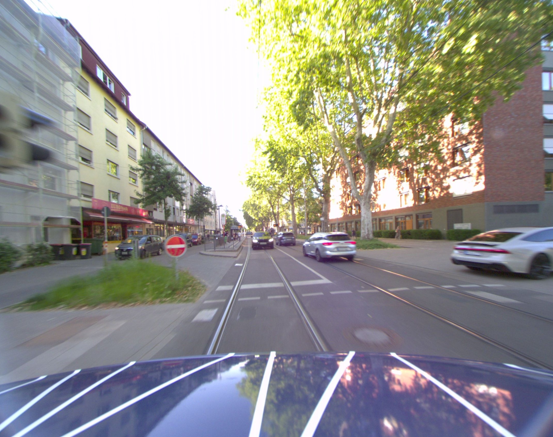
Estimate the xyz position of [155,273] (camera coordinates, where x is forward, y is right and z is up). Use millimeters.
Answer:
(7586, -4017, -1842)

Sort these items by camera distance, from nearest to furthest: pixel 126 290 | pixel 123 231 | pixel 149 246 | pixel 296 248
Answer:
pixel 126 290 < pixel 149 246 < pixel 296 248 < pixel 123 231

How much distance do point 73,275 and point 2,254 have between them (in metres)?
2.98

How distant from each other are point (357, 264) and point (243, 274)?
17.5 ft

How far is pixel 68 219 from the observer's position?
14880 mm

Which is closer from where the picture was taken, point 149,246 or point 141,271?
point 141,271

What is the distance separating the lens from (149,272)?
24.5ft

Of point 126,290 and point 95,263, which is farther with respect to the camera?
point 95,263

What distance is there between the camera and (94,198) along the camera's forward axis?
19.3 m

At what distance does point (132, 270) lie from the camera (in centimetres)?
814

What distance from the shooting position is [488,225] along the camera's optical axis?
20534mm

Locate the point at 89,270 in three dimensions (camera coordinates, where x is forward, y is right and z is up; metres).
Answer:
(11.54, -9.46, -2.65)

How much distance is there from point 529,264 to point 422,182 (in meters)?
24.6

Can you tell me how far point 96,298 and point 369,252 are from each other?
14.7 metres

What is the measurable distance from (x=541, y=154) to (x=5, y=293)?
118 feet

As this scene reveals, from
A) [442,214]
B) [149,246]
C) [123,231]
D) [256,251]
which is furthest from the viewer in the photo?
[123,231]

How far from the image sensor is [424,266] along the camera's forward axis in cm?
1012

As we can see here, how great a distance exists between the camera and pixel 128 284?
6.51m

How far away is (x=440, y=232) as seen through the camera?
79.9ft

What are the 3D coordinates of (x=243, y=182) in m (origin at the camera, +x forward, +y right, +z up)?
(63.14, -8.89, 9.45)

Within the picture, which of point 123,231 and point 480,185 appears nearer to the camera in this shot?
point 480,185

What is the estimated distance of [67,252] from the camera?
14782 mm

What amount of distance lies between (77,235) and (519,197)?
3760cm
